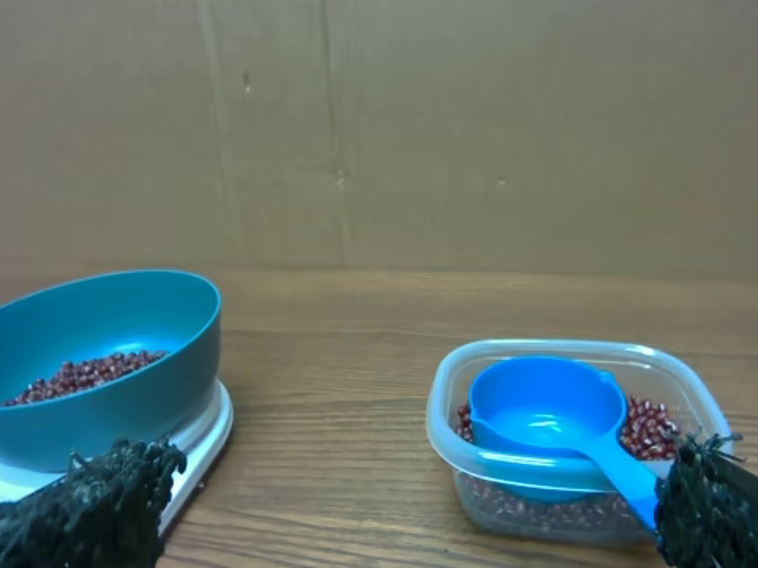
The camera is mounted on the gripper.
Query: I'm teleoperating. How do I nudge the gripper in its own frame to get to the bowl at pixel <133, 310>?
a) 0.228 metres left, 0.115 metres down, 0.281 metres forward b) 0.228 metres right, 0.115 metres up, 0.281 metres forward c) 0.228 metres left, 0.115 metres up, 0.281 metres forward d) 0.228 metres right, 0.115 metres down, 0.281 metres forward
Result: a) 0.228 metres left, 0.115 metres down, 0.281 metres forward
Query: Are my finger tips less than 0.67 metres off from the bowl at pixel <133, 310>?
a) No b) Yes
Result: b) Yes
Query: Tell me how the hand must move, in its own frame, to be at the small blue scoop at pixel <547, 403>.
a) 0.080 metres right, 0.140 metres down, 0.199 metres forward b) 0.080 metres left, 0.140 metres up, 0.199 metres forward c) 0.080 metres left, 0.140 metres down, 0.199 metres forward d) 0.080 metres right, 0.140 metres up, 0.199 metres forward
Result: a) 0.080 metres right, 0.140 metres down, 0.199 metres forward
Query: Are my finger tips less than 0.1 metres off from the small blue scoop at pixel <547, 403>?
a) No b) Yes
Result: a) No
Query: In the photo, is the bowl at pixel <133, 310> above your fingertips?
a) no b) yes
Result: b) yes
